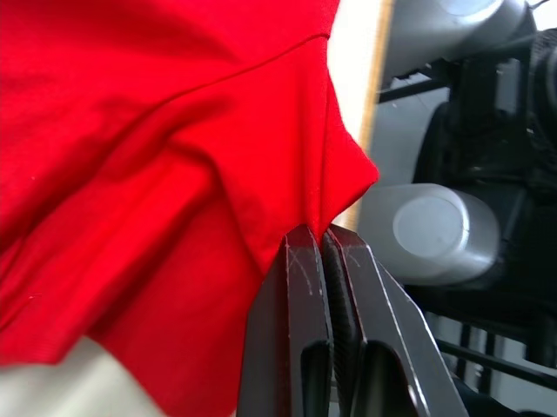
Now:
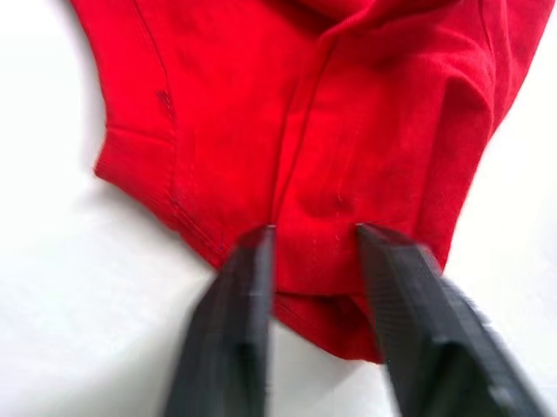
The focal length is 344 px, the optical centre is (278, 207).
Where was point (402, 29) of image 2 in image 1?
out of view
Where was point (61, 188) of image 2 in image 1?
out of view
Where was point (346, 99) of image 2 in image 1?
out of view
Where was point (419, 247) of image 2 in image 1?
on the gripper
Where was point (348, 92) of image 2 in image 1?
out of view
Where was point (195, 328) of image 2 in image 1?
on the gripper
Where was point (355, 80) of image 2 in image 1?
out of view
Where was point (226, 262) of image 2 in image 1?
on the gripper
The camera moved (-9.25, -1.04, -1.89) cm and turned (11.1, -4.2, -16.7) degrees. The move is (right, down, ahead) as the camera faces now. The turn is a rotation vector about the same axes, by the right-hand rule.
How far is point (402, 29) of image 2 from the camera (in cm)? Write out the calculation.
In image 1: out of view, so can't triangulate
Depth by eye: about 10.9 cm
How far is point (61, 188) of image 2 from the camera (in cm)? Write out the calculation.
In image 1: out of view, so can't triangulate
Depth by eye: about 9.7 cm
